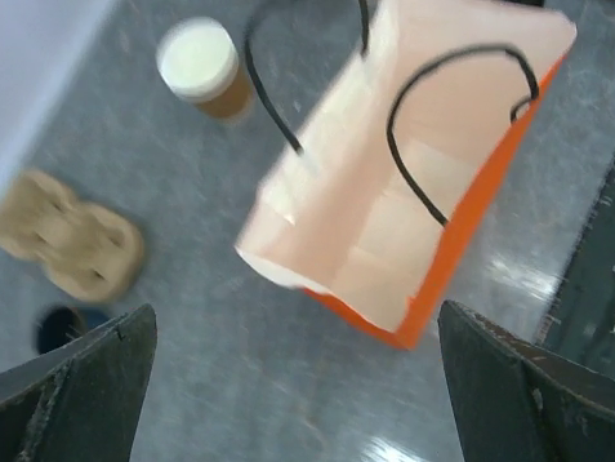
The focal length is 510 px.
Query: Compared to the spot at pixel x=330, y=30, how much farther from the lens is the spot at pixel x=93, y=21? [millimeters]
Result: 104
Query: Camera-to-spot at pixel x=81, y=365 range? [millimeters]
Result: 97
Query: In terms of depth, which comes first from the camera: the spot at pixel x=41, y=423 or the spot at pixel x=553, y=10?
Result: spot at pixel x=41, y=423
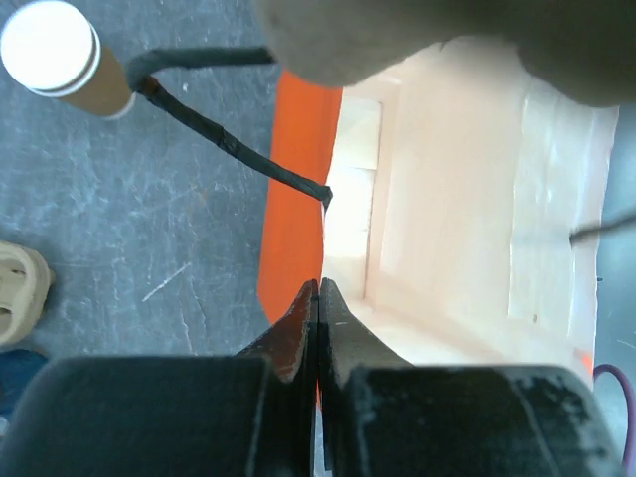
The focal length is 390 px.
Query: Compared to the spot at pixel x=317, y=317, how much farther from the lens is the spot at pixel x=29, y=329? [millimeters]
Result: 291
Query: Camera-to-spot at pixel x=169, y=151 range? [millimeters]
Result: 458
